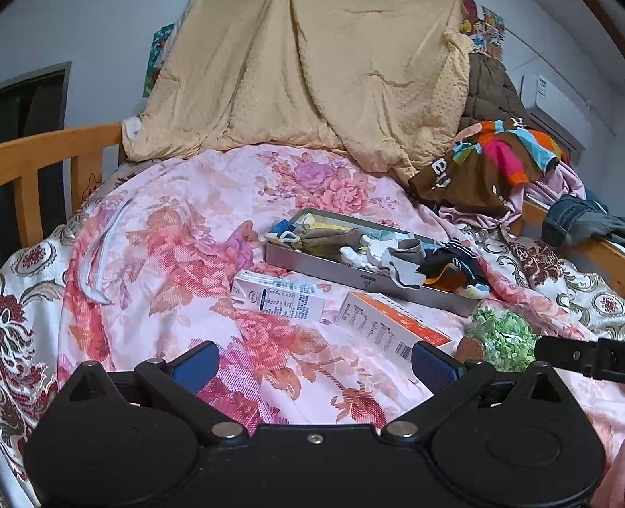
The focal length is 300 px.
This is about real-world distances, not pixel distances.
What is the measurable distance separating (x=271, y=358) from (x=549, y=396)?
0.798 ft

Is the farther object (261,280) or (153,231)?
(261,280)

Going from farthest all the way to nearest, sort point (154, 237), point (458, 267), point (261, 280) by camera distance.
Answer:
point (458, 267)
point (261, 280)
point (154, 237)

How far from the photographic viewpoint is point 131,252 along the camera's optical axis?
27.4cm

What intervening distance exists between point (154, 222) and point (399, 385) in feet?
1.095

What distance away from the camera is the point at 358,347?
0.995 feet

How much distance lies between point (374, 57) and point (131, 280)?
128.8 centimetres

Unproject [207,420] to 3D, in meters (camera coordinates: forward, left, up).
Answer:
(0.060, 0.025, -0.039)

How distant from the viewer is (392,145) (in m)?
0.922

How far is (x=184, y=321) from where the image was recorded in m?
0.209

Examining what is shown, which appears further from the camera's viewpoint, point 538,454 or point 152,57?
point 152,57

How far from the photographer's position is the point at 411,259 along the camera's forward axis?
456mm

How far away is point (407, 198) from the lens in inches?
36.77

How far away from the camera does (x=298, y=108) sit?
0.962 meters

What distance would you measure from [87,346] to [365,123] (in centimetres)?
108.7

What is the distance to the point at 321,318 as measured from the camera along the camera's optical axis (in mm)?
356

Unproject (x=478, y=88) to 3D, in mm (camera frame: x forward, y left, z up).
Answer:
(857, -605, 623)

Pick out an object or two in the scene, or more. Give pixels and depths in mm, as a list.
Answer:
- flat grey box (324, 270): 469 mm
- white milk carton (278, 298): 348 mm
- yellow blanket (312, 77): 990 mm
- orange-and-white carton (392, 324): 311 mm
